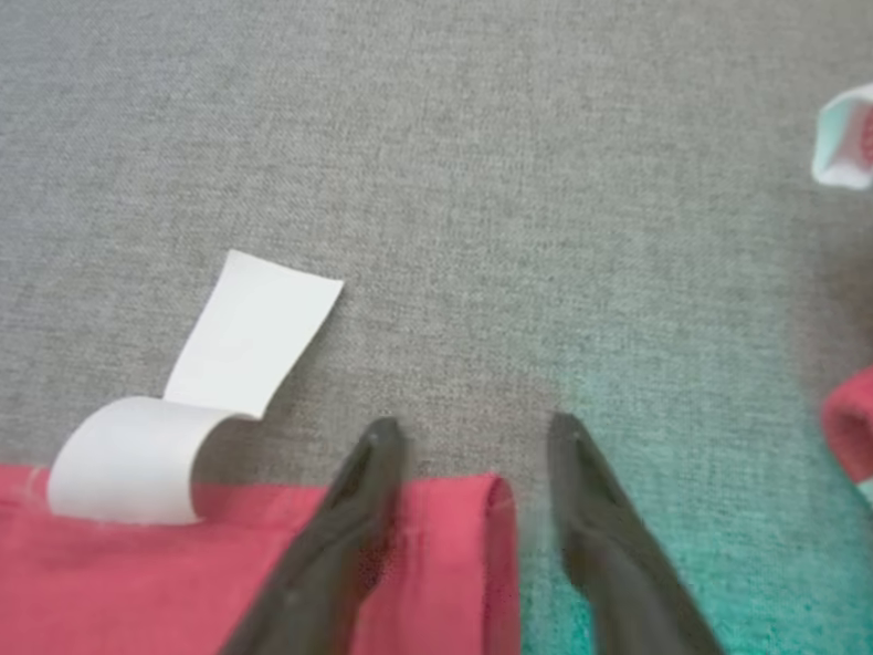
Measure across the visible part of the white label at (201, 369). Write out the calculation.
Real span ≈ 5.6 cm
Edges: (105, 521), (270, 263)
Span in pixels = √((270 - 105)² + (521 - 263)²) = 306 px
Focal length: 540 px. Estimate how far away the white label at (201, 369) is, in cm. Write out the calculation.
Distance from the camera = focal length × real span / span in pixels = 540 × 5.6 / 306 = 9.9 cm
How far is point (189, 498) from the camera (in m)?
0.087
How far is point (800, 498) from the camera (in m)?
0.094
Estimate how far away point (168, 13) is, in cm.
14.6
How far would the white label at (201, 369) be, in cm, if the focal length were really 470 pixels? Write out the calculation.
Distance from the camera = focal length × real span / span in pixels = 470 × 5.6 / 306 = 8.6 cm
